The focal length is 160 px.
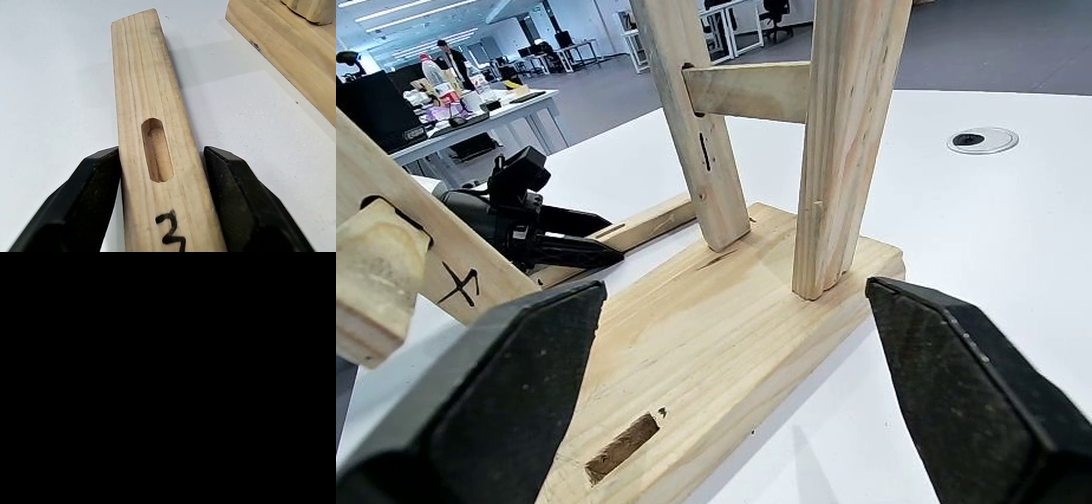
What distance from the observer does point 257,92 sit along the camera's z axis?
0.13 meters

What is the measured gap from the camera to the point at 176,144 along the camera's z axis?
84 mm

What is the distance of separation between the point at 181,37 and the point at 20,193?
0.19 metres

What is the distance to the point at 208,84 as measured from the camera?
0.13m

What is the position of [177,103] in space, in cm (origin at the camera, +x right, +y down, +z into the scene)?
(0.6, -2.0, 9.5)

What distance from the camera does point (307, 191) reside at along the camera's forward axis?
0.09 metres

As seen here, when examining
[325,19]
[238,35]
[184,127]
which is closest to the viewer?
[184,127]

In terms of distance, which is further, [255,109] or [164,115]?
[255,109]

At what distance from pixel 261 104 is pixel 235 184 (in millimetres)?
88

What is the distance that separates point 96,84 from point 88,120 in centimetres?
3.9

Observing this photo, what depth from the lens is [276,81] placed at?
0.13 metres

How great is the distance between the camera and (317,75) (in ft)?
0.37

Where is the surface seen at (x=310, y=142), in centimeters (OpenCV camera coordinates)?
(9.6, 0.3, 10.6)

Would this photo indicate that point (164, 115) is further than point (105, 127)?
No

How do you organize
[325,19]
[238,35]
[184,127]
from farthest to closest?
[238,35], [325,19], [184,127]

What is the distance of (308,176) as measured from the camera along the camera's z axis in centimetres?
9.7

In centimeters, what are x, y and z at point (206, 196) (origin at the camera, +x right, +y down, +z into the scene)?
(1.7, 2.6, 7.1)

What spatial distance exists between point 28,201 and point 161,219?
90 mm

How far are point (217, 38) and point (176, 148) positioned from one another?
5.48 inches

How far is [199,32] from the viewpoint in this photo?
0.546ft

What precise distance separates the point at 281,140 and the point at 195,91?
0.235 feet

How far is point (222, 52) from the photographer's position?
0.15 m

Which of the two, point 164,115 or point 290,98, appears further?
point 290,98
